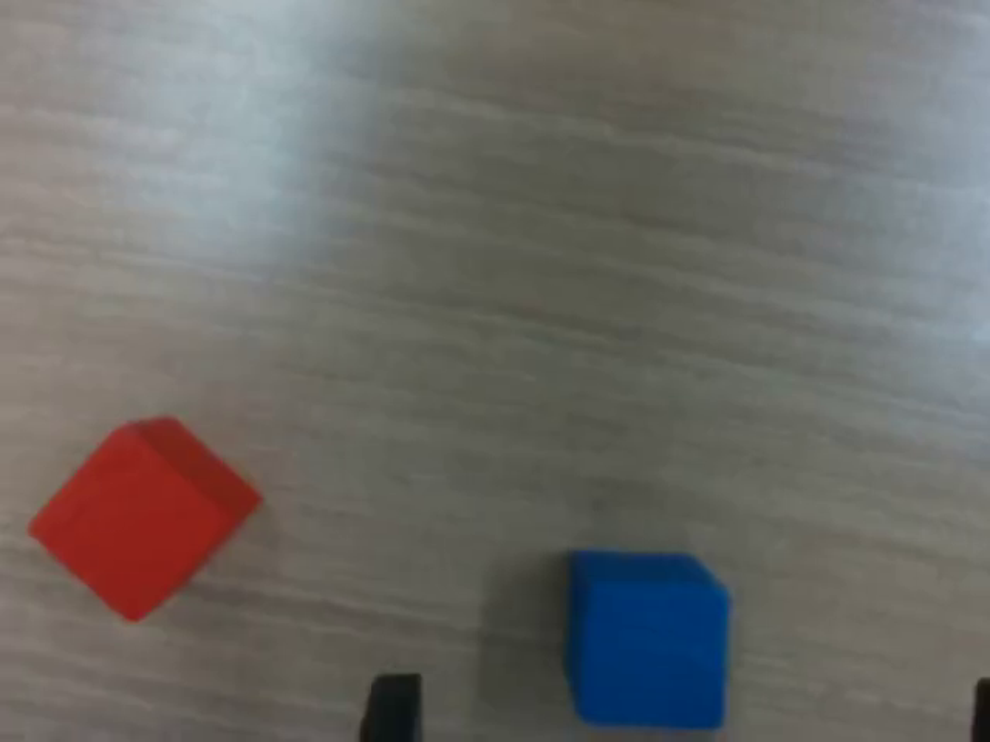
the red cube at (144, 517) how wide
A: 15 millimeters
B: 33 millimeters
B
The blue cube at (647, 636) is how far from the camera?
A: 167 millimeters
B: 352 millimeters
A
